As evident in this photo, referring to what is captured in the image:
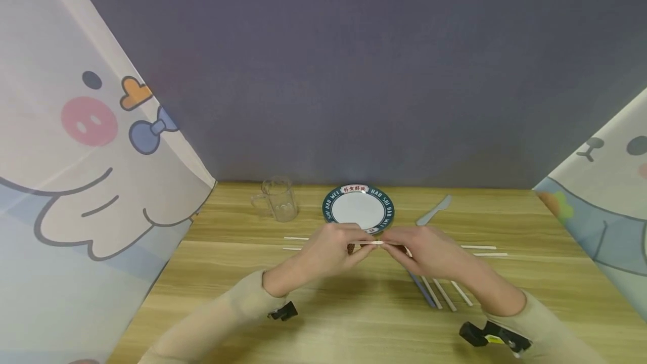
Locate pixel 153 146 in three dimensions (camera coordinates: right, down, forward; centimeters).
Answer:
(-38.0, -8.6, 50.3)

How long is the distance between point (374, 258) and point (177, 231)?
20.28 inches

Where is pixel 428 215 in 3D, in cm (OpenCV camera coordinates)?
(28.5, 10.4, 63.4)

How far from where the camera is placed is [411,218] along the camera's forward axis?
629mm

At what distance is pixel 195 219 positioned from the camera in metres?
0.651

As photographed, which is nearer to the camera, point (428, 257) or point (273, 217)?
point (428, 257)

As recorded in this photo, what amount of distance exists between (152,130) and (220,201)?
280 millimetres

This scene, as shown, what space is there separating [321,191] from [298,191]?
0.076 meters

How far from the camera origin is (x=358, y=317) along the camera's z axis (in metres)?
0.456

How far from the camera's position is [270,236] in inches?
23.67

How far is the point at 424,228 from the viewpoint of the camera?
1.154ft

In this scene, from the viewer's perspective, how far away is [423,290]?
48.9 cm

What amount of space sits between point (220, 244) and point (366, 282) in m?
0.378

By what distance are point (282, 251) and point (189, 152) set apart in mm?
385

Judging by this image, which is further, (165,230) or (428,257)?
(165,230)

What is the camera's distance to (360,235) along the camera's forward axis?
36.1 cm

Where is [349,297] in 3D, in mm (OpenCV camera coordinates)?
(51, 272, 485)

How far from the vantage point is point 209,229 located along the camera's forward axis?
0.623 metres

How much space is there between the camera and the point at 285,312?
1.209ft

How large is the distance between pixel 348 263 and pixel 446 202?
0.444 meters
